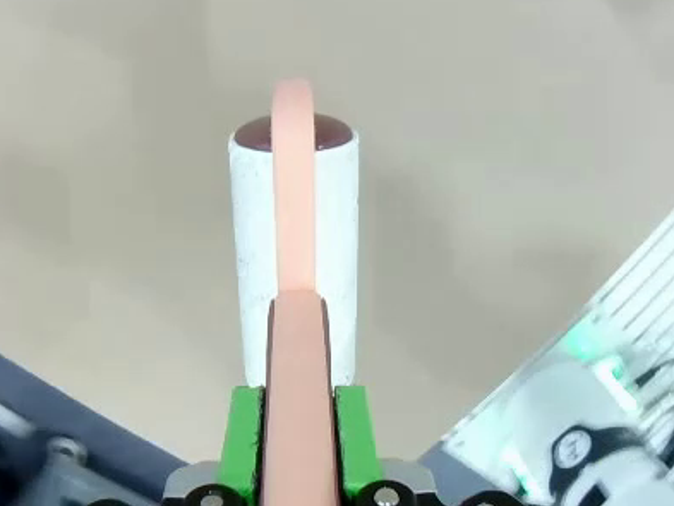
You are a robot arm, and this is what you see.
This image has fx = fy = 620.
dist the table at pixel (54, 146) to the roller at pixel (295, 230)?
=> My estimate is 25.3 centimetres.
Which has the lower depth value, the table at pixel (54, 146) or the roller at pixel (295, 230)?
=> The roller is nearer.
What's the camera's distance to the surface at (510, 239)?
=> The camera is 43.6 centimetres from the surface at (510, 239).
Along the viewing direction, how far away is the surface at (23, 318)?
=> 40.7 centimetres.
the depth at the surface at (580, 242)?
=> Close to 44.7 centimetres.
